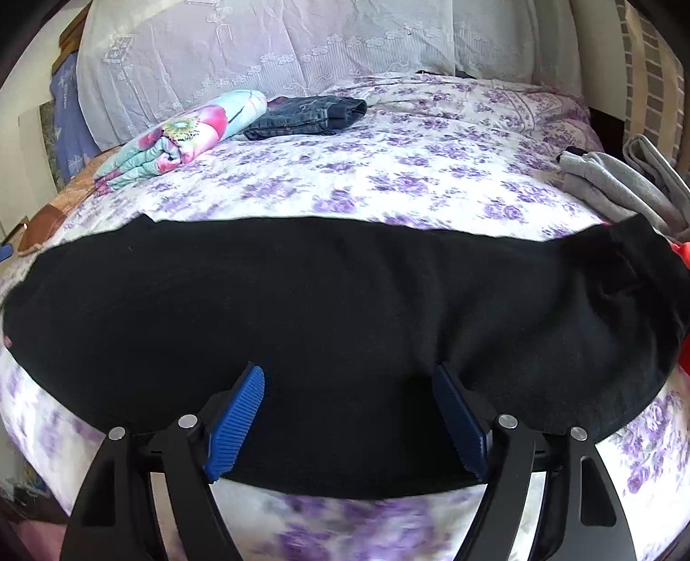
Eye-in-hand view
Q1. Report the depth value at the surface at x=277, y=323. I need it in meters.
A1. 0.135 m

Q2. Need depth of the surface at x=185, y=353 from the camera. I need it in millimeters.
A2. 125 mm

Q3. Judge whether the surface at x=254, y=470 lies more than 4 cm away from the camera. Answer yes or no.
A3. yes

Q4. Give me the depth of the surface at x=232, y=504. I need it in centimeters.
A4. 7.3 cm

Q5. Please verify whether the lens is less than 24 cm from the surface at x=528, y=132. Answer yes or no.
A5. no

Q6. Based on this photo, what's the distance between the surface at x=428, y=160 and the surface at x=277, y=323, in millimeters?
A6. 301 mm

